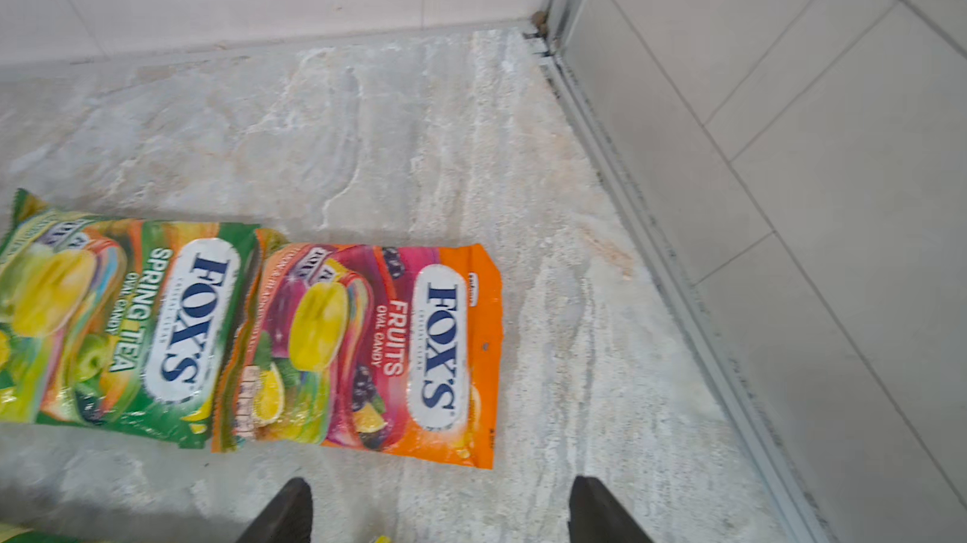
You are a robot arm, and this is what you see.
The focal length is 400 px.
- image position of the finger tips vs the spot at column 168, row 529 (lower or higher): higher
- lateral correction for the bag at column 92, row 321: left
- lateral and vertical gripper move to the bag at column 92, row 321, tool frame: left: 7.6 in; down: 1.5 in
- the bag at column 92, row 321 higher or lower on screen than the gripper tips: higher
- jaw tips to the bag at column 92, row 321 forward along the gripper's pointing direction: 5.3 in
